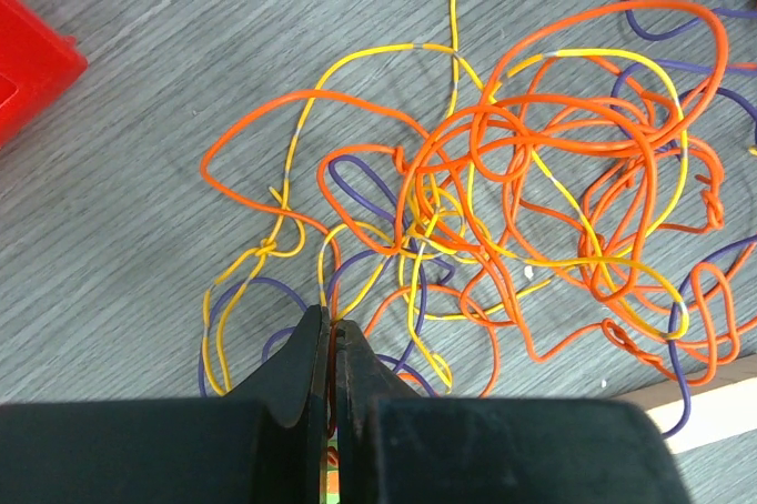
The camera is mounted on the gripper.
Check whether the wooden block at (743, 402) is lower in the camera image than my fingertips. Yes.
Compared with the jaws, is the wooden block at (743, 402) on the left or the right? Right.
